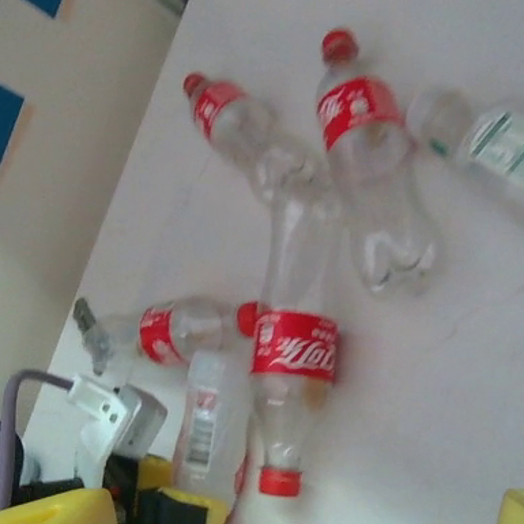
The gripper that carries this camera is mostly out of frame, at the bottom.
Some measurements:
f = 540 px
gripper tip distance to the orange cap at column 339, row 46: 436 millimetres
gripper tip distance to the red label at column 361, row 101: 354 millimetres
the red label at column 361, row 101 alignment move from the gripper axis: right 40 millimetres, then up 44 millimetres
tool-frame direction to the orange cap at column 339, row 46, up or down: up
